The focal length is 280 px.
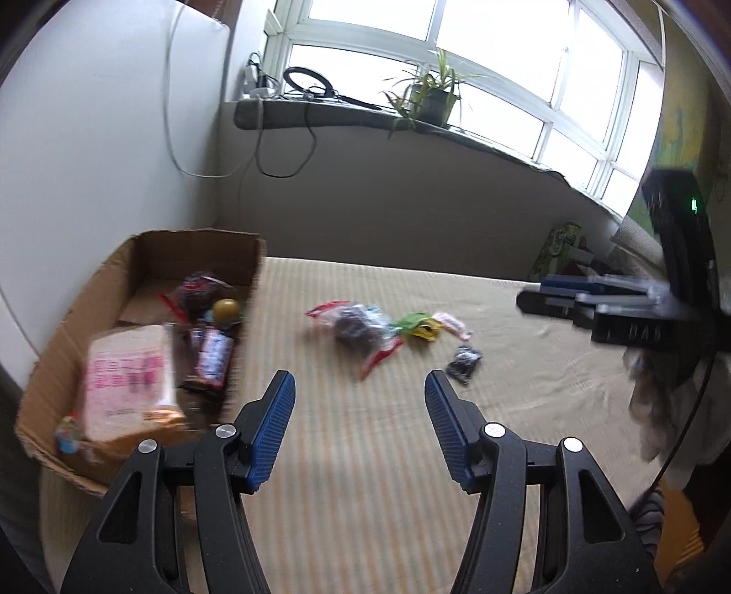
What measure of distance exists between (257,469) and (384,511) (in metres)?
0.14

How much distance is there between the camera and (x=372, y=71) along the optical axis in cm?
101.2

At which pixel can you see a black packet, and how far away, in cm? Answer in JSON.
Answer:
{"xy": [464, 361], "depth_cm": 26.8}

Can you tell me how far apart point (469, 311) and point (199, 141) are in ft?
1.95

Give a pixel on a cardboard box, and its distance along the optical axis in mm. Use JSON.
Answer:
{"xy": [151, 256], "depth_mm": 258}

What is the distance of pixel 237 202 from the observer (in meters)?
0.65

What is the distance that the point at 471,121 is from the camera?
122.3 cm

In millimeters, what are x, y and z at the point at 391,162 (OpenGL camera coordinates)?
(78, 353, -640)

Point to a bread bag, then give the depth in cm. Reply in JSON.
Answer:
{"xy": [130, 375], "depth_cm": 14.5}

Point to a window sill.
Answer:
[366,119]

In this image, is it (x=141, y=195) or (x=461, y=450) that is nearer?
(x=461, y=450)

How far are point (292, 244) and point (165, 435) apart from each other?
26.50 inches

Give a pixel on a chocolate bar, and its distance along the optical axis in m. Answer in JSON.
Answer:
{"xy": [210, 359], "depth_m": 0.175}

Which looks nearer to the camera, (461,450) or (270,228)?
(461,450)

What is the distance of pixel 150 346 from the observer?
0.17 m

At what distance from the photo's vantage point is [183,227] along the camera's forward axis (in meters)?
0.46

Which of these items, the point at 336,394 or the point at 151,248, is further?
the point at 151,248

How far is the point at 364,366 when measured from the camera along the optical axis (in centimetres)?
24.6

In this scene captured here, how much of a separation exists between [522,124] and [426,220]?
1235 mm

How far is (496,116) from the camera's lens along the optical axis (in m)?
1.20

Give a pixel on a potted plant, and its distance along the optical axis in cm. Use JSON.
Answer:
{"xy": [430, 98], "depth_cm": 55.7}

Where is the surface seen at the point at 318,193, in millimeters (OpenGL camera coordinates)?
(-106, 280, -668)

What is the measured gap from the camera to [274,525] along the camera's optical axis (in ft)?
0.43
